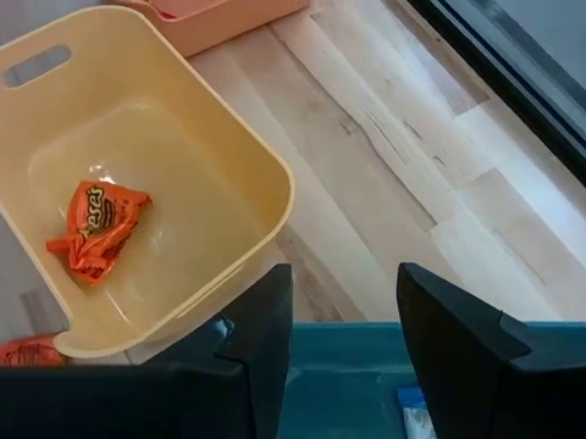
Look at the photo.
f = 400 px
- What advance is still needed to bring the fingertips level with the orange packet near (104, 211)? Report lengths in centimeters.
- Still 15.3 cm.
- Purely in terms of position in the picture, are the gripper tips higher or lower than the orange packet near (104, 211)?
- The gripper tips are lower in the picture.
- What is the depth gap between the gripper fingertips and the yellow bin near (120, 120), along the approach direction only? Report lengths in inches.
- Looks like 8.9 in.
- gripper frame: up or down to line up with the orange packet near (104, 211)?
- You'd move down.
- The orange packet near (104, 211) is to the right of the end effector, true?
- no
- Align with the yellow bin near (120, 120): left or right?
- Left, as far as I can tell.
